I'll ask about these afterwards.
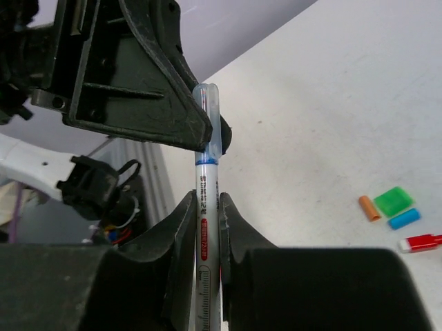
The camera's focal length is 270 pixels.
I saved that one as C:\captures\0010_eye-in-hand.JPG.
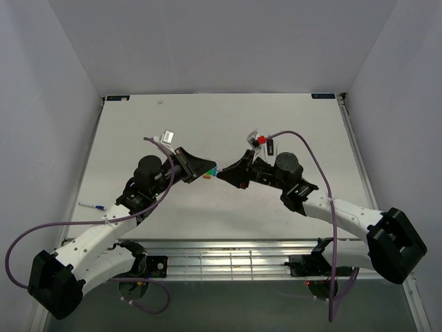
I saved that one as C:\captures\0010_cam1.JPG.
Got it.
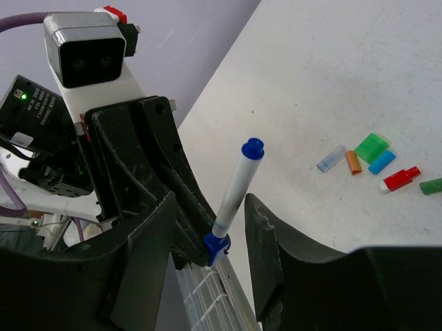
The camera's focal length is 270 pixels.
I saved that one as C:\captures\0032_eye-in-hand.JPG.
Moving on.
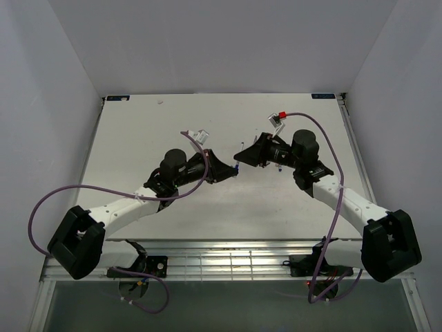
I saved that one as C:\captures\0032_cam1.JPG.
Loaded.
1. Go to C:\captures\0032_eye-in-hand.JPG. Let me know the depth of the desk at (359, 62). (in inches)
15 in.
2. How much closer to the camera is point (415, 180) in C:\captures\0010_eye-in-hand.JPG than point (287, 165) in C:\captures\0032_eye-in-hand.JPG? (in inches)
5 in.
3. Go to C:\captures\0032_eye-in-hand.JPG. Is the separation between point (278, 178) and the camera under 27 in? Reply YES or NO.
YES.
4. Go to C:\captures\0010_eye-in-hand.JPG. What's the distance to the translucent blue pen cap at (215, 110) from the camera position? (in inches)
6 in.
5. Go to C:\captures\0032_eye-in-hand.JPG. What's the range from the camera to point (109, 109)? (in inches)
7 in.
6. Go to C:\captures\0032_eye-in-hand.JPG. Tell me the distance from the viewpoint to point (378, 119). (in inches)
13 in.
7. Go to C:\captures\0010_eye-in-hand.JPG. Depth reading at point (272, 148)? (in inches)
17 in.
